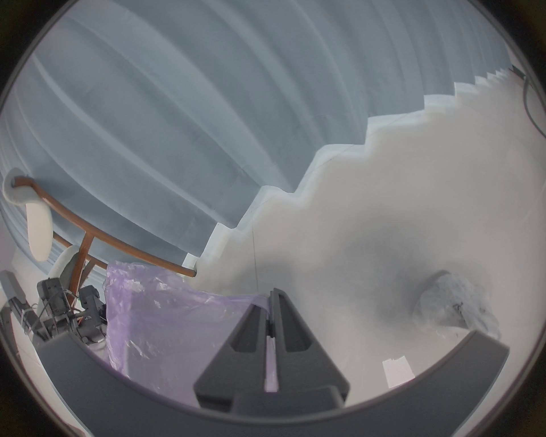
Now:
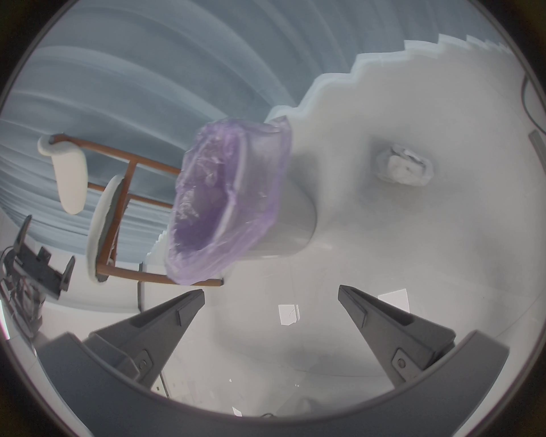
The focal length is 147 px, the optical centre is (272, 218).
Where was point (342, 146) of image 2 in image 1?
[363, 267]
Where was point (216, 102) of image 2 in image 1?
[184, 180]
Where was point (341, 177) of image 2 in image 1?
[360, 324]
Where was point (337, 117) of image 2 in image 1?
[352, 212]
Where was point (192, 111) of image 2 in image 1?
[160, 184]
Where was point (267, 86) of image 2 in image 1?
[253, 161]
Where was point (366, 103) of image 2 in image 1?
[393, 191]
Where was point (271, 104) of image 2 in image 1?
[260, 183]
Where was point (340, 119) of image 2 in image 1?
[356, 216]
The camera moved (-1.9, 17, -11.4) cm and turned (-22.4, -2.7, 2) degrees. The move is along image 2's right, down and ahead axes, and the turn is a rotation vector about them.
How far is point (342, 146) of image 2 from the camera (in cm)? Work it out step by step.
In image 1: (363, 267)
Lens distortion: too large to triangulate
Depth ~ 32.4 cm
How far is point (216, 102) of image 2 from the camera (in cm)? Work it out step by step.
In image 1: (184, 180)
Lens distortion: too large to triangulate
Depth ~ 36.9 cm
